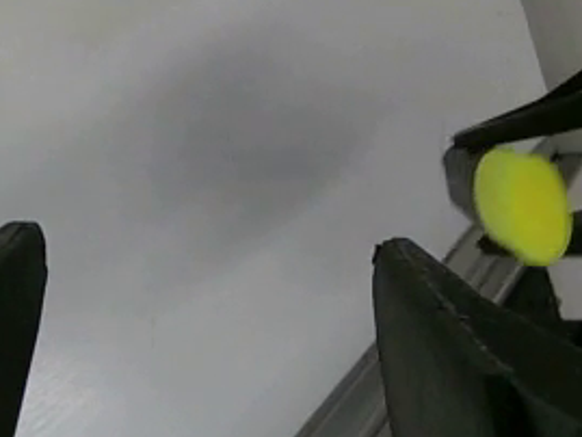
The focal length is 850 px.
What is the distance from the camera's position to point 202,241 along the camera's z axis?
435 millimetres

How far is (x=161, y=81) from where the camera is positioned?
1.380 feet

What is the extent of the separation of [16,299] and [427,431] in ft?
0.217

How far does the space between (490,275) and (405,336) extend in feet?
1.909

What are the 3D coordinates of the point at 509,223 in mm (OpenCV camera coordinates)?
(52, 1, 208)

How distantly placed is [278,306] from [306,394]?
2.18 inches

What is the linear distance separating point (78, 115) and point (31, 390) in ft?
0.397

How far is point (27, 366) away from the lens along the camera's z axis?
14.2 cm

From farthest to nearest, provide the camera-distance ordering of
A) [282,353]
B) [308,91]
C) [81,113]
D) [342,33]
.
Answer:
[342,33], [308,91], [282,353], [81,113]

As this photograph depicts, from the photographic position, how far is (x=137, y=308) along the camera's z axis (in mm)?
397

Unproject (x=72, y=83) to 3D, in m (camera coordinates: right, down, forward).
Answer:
(-0.099, -0.061, 0.376)

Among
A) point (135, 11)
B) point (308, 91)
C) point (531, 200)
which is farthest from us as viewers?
point (308, 91)

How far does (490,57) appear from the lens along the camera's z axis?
0.736m

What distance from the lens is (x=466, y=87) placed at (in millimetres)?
692

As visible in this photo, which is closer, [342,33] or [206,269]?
[206,269]

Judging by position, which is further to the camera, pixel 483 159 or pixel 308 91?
pixel 308 91

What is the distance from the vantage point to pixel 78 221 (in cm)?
37.4

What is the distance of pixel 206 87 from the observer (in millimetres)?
446

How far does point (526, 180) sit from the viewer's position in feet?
0.713

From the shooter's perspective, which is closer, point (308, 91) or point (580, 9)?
point (308, 91)

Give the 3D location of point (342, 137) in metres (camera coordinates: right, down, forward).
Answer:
(0.033, -0.052, 0.544)

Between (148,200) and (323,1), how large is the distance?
207 millimetres

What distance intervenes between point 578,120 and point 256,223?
26.2 cm
